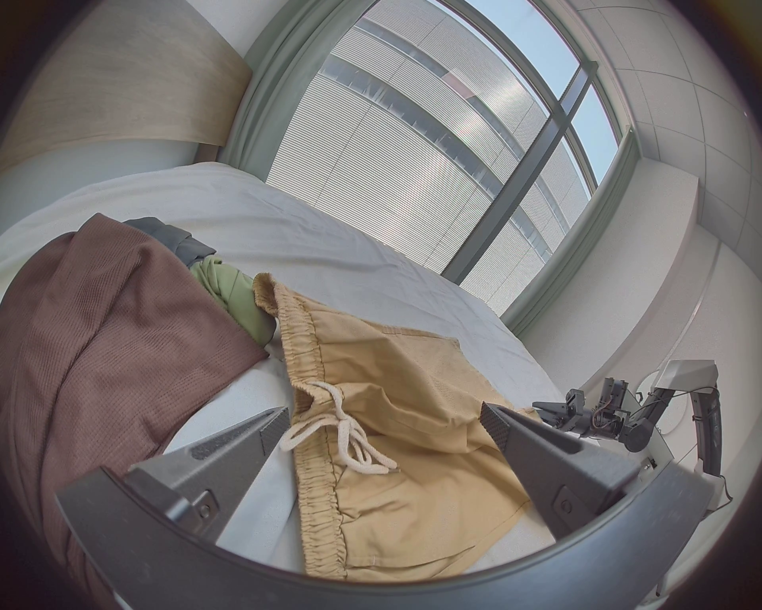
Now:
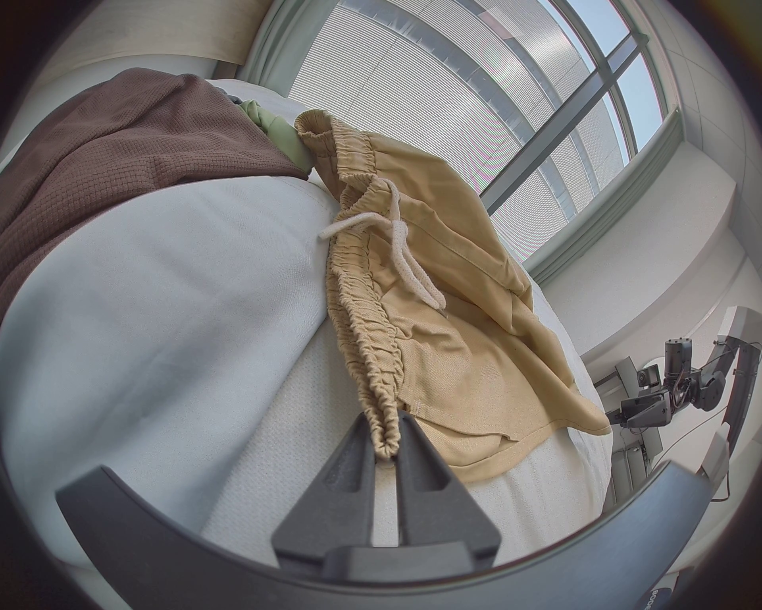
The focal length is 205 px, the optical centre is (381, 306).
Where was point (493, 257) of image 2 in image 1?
[437, 421]
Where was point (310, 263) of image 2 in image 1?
[277, 467]
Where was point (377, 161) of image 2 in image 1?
[323, 355]
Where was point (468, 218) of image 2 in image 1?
[413, 391]
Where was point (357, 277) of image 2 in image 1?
[316, 472]
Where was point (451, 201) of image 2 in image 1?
[396, 376]
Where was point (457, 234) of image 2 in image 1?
[402, 408]
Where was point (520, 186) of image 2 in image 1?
[494, 238]
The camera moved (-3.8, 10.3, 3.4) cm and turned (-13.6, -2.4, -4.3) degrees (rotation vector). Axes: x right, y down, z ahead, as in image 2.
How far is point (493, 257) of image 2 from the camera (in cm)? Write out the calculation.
Same point in image 1: (437, 421)
Lens distortion: too large to triangulate
Estimated depth ~ 15.0 cm
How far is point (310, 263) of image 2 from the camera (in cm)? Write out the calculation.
Same point in image 1: (277, 467)
Lens distortion: too large to triangulate
Estimated depth ~ 10.6 cm
